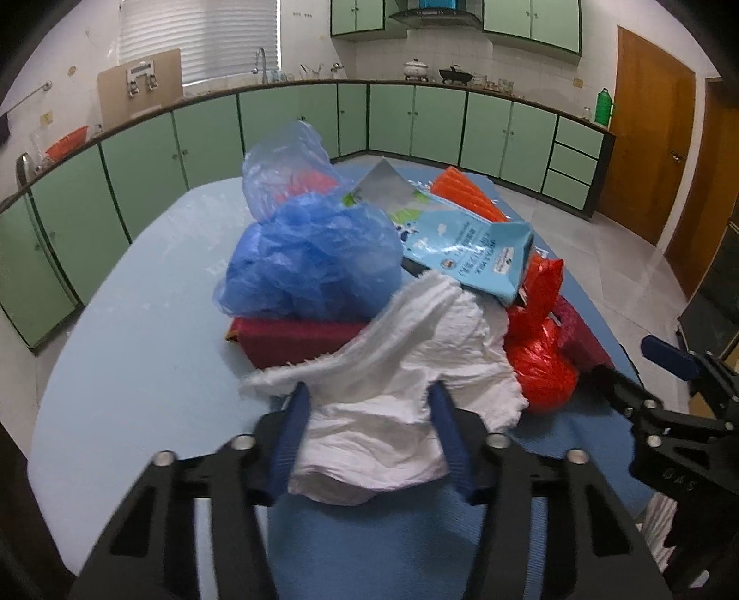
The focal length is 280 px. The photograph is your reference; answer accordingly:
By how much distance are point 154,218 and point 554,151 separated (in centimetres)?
264.0

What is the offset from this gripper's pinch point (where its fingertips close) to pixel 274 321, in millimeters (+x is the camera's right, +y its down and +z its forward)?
(-49, -31, 9)

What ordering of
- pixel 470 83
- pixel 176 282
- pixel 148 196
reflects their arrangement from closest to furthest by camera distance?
pixel 176 282 → pixel 148 196 → pixel 470 83

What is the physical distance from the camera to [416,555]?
94 mm

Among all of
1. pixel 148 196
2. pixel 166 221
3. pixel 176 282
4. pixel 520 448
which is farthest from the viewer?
pixel 148 196

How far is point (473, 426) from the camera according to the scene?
8.3cm

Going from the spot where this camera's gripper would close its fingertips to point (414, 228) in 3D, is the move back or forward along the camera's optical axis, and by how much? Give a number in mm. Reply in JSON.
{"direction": "forward", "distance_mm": 33}

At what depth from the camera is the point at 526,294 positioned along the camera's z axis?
0.432ft

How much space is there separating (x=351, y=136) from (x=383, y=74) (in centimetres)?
100.0

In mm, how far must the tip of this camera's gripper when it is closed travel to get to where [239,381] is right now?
87

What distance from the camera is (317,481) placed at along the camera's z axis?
4.10 inches

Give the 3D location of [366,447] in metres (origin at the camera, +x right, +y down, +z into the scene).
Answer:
(-0.002, 0.055, 0.108)

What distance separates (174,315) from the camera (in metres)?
0.200

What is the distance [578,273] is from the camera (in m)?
1.123

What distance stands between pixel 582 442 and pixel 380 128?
2.730 meters

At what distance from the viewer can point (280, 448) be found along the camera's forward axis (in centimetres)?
7.5

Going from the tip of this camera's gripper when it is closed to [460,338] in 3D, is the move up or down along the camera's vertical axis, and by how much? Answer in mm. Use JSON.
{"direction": "up", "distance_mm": 23}

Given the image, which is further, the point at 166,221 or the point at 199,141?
the point at 199,141

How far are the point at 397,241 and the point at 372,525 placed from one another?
5.26 inches

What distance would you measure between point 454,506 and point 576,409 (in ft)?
0.352

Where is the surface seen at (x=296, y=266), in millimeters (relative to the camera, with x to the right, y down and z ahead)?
(-33, -21, 122)

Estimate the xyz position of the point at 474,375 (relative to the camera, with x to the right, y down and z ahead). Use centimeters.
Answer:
(4.7, 2.8, 12.0)

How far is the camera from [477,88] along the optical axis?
1.567m

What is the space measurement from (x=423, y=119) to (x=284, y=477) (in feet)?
8.367

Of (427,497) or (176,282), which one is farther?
(176,282)

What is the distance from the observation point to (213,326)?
0.637 feet

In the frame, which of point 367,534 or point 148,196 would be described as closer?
point 367,534
